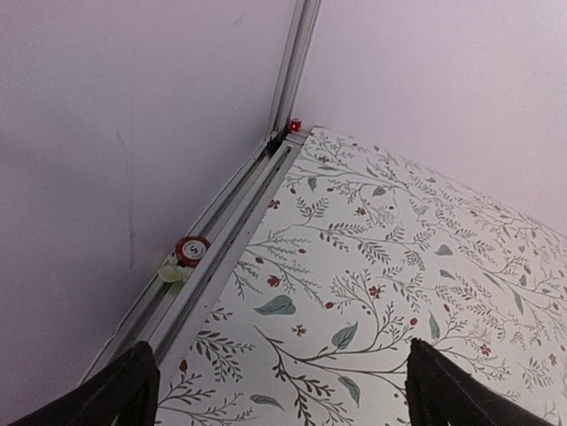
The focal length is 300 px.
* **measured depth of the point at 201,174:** 30.8 cm.
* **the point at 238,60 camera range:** 28.5 cm.
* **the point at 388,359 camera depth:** 21.6 cm.
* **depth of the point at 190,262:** 29.1 cm.
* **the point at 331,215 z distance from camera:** 33.6 cm.
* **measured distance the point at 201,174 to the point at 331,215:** 14.9 cm.
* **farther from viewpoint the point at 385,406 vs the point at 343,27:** The point at 343,27.
